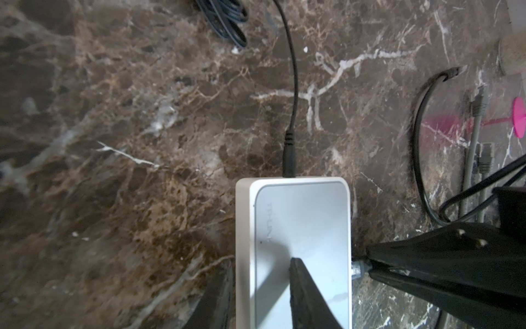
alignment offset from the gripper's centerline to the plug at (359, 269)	Right 7.1 centimetres and down 3.2 centimetres.
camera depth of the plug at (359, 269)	12.9 centimetres.
